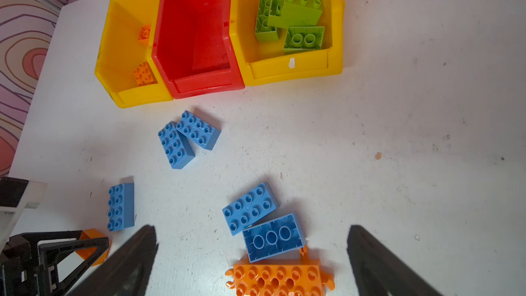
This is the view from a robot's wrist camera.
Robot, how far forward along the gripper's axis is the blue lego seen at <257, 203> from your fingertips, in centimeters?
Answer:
~11.6 cm
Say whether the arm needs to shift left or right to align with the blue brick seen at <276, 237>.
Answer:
right
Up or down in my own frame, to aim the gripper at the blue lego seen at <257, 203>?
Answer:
down
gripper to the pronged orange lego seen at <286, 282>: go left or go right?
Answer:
right
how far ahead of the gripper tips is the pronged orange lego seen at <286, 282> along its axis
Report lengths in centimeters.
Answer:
~6.0 cm
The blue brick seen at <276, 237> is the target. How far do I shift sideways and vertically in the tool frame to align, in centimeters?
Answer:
2.5 cm right, 12.1 cm down
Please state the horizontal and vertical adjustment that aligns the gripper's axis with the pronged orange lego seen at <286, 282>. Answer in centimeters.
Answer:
3.5 cm right, 15.1 cm down
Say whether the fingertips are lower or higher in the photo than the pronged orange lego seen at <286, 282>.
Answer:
higher
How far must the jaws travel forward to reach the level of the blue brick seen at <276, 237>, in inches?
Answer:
~3.4 in
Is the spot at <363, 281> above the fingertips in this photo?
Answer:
no
